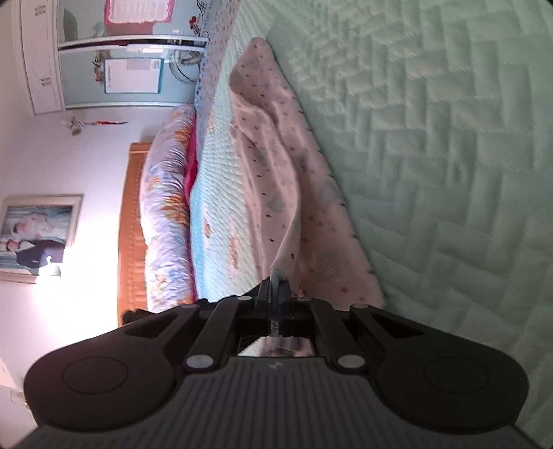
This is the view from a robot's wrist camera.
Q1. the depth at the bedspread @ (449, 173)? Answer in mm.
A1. Approximately 104 millimetres.

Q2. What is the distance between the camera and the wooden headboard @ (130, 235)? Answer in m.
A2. Approximately 1.507 metres.

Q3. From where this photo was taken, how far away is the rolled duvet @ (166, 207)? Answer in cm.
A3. Approximately 122.6 centimetres.

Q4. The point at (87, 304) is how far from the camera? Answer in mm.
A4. Approximately 1331 millimetres.

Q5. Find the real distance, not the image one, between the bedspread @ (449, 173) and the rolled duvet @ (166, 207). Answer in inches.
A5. Approximately 51.1 inches.

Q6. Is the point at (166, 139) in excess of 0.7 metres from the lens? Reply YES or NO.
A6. YES.

